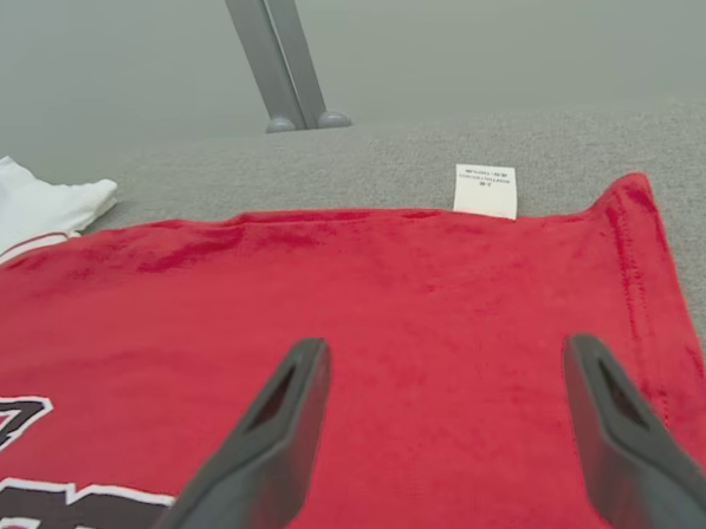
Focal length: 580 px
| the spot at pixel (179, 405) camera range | 0.204 meters |
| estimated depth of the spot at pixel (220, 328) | 0.230 meters |
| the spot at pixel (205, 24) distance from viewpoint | 0.689 meters |
